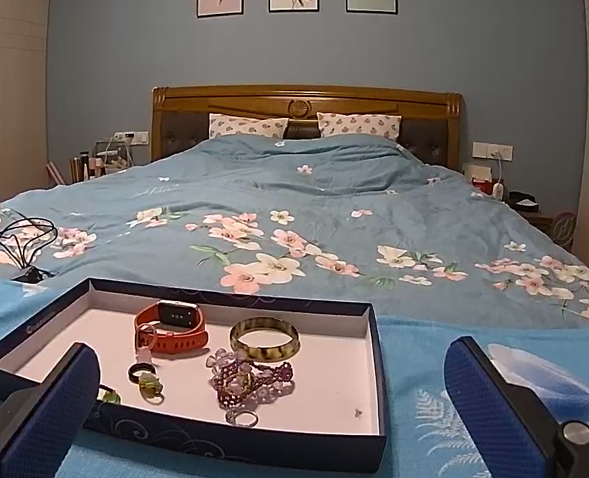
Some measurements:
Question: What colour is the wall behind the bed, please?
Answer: Greyish blue

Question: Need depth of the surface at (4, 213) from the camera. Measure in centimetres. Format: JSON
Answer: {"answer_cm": 106.9}

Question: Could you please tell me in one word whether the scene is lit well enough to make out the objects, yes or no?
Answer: Yes

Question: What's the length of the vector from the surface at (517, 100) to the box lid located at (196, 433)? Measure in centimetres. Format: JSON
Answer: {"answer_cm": 254.4}

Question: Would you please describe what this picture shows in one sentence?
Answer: Two gripper fingers reach towards a shallow, dark-edged box holding a watch-like band, a bangle and other small jewellery, with a large bed with floral bedding in the background.

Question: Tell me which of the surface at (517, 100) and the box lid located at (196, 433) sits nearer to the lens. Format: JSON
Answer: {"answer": "box lid located at (196, 433)"}

